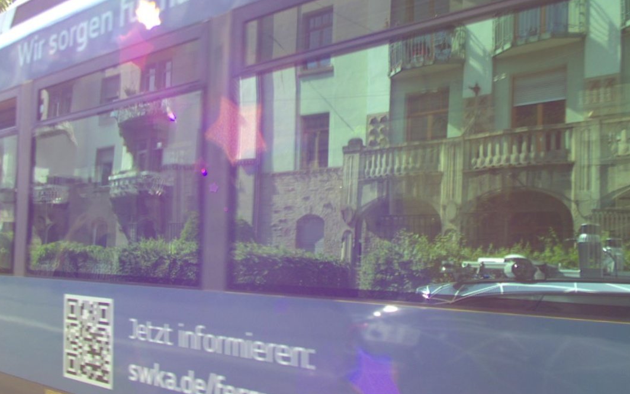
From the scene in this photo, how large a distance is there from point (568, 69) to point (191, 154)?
8.14ft

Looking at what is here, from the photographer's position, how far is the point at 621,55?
3983mm

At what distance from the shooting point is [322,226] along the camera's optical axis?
4.91 m

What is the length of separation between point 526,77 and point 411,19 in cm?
231

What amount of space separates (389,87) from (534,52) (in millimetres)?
1009

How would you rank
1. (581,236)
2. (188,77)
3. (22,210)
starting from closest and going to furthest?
(188,77)
(22,210)
(581,236)

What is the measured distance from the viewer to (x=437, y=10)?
216cm

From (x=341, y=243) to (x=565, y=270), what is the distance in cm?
236

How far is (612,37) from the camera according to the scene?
154 inches

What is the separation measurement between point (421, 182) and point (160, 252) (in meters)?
1.52

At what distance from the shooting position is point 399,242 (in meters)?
2.34

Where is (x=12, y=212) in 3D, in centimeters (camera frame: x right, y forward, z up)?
(-208, 382, -10)

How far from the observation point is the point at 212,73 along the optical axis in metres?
2.74

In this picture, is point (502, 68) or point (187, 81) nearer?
point (187, 81)

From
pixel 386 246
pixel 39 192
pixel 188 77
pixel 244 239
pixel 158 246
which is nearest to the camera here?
pixel 386 246

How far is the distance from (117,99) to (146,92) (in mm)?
166

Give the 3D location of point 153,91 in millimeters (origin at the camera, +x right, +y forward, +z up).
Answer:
(-842, 3009, 533)

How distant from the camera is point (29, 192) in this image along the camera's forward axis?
3.63 meters

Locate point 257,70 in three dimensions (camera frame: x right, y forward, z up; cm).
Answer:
(-26, 259, 53)

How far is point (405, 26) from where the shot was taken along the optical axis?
2.29m

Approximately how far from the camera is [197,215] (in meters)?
2.79

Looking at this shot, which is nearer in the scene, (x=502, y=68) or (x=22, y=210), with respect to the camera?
(x=22, y=210)

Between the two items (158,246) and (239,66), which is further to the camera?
(158,246)
